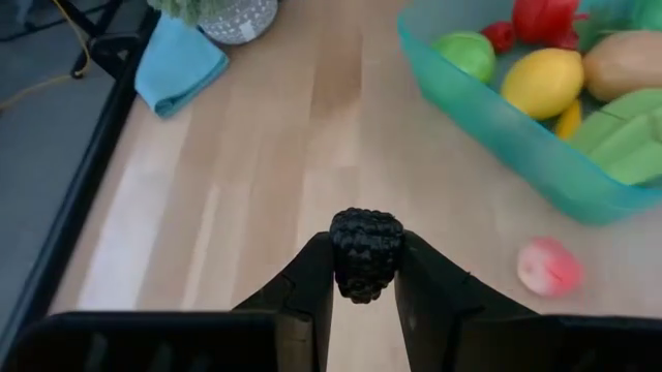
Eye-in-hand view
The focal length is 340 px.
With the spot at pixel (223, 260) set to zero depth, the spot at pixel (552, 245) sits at -8.7 cm.
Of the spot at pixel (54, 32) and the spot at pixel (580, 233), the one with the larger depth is the spot at pixel (54, 32).
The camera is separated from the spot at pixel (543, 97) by 20.7 cm.
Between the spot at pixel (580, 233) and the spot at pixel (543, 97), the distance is 8.5 cm.
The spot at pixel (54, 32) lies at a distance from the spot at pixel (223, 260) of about 348.8 cm.
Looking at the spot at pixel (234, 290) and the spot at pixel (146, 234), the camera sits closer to the spot at pixel (234, 290).
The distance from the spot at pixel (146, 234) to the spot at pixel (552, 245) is 31.7 cm.
